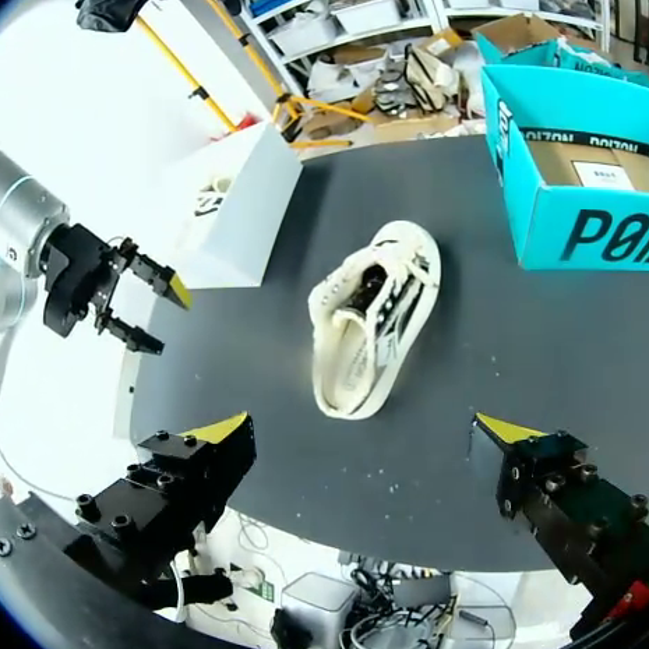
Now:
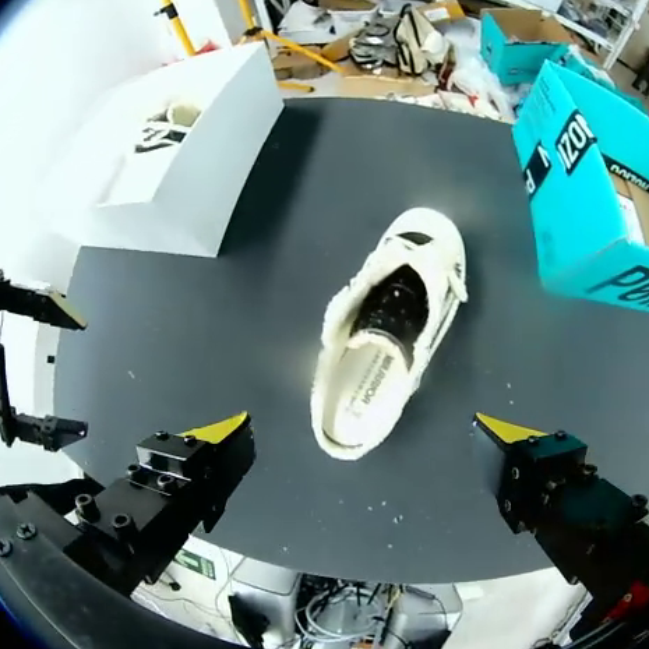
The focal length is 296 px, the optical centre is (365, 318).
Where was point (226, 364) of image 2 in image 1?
[266, 361]
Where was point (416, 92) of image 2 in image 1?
[443, 127]
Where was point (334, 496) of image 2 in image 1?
[341, 464]
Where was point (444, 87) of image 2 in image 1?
[466, 116]
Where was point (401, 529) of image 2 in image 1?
[398, 499]
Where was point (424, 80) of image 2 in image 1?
[448, 113]
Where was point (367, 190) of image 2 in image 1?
[365, 219]
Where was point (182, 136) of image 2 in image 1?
[221, 200]
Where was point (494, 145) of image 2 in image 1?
[470, 156]
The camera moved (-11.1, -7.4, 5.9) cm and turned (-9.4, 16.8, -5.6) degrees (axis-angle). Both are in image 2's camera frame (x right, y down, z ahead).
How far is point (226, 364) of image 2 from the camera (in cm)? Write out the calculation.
Match in image 1: (266, 361)
Lens distortion: too large to triangulate
Depth ≈ 30.8 cm
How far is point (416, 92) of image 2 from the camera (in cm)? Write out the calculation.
Match in image 1: (443, 127)
Lens distortion: too large to triangulate
Depth ≈ 122.9 cm
